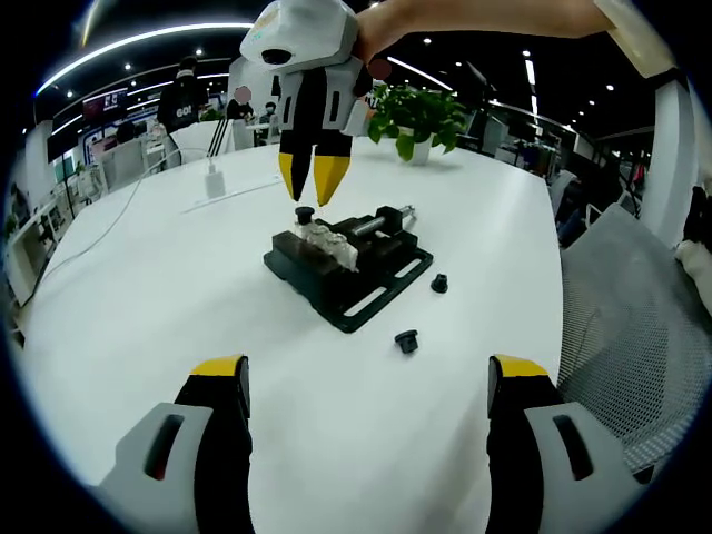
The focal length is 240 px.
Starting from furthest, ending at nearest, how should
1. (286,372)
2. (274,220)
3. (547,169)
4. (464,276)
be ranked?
1. (547,169)
2. (274,220)
3. (464,276)
4. (286,372)

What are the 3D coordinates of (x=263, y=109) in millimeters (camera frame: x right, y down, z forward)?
(-2164, -3160, 3917)

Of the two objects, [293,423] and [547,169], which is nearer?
[293,423]

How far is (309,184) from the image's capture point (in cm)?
48.7

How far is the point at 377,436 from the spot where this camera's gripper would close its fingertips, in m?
0.052

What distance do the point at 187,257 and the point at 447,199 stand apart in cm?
49.4

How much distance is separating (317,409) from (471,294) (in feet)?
0.624

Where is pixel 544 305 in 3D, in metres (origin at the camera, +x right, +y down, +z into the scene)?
(0.222, 0.058, 0.226)

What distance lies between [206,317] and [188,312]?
24 millimetres

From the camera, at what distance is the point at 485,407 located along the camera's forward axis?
0.130 meters

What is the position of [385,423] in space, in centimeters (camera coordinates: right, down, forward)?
(1.3, 10.5, 12.4)

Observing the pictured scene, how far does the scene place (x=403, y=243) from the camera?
26.0 centimetres

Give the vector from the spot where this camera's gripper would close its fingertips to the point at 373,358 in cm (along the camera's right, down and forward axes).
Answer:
(0.2, 1.6, 5.0)

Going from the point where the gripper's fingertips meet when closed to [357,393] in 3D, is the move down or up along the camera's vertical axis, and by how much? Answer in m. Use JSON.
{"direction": "down", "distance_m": 0.033}

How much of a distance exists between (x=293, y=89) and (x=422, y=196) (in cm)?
37.3

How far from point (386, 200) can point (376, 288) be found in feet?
0.826

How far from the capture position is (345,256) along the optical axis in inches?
7.84

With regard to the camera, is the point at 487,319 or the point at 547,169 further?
the point at 547,169

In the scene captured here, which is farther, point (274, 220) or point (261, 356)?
point (274, 220)

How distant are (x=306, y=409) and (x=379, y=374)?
0.192 ft

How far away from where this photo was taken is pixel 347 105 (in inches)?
5.96

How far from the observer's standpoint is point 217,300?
192 mm

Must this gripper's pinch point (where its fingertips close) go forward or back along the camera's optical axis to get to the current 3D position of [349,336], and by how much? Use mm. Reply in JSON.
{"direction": "forward", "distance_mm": 66}

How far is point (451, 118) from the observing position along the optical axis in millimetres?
655

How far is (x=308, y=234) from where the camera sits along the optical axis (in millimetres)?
208

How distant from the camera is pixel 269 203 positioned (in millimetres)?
390

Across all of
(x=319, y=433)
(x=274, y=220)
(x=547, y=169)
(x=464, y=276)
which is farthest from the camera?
(x=547, y=169)
